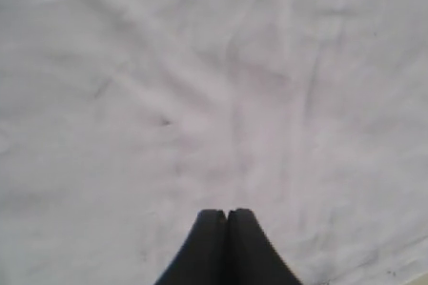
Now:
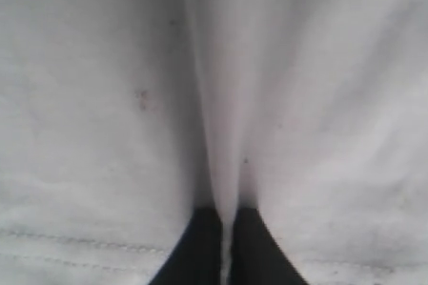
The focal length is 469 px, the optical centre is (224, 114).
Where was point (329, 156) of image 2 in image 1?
[279, 232]
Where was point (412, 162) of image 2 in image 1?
[316, 222]
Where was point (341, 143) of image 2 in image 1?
[282, 224]
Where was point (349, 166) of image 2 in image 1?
[289, 233]
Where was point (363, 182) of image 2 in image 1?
[298, 239]
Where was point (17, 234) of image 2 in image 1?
out of view
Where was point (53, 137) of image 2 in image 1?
[147, 269]
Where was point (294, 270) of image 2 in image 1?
on the gripper
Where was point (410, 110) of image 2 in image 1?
[306, 198]
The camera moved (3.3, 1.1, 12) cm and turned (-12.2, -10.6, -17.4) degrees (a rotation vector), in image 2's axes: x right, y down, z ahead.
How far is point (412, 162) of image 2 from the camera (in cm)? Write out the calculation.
Same point in image 1: (316, 222)
Lens distortion: small
With the camera's turn undone = (316, 222) rotated by (12.2, 10.6, 17.4) degrees = (382, 160)
Parallax in x = 382 - 412 = -30 px
Pixels from centre = 382 - 224 = 158 px
Depth = (focal length * move right - pixels from centre * move ahead) / parallax = (469 * 3.3 - 158 * 12) / (-30) = (1547.7 - 1896) / (-30) = -348.3 / (-30) = 11.6 cm
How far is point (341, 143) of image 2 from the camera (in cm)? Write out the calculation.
Same point in image 1: (282, 224)
Lens distortion: small
With the camera's turn undone = (282, 224) rotated by (12.2, 10.6, 17.4) degrees = (348, 151)
Parallax in y = 151 - 143 = 8 px, too small to triangulate
Estimated depth ≈ 11.2 cm
